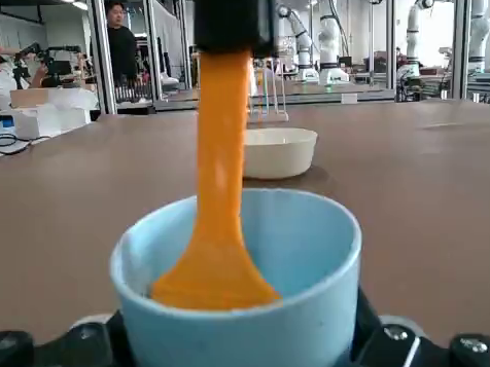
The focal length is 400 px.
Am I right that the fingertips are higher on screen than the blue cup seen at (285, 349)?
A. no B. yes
B. yes

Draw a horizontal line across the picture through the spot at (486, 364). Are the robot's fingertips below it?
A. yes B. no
B. no

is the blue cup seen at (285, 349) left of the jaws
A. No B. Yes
A. No

